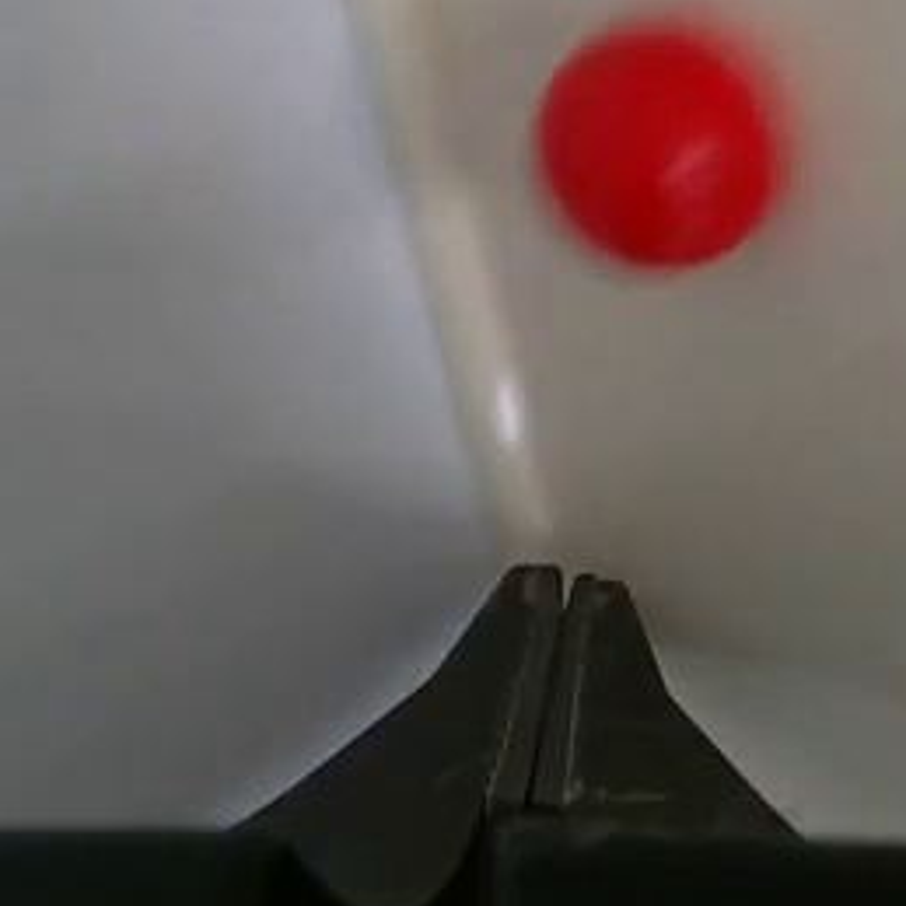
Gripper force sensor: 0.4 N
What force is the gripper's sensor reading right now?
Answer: The gripper's force sensor reads 0.4 N.
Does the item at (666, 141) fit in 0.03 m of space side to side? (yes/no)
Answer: Yes.
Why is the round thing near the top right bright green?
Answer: It isn't green; the round thing near the top right is red.
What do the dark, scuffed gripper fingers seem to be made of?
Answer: Metal or hard plastic
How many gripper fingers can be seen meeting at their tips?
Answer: Two
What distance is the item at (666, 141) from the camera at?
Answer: Around 0.100 m.
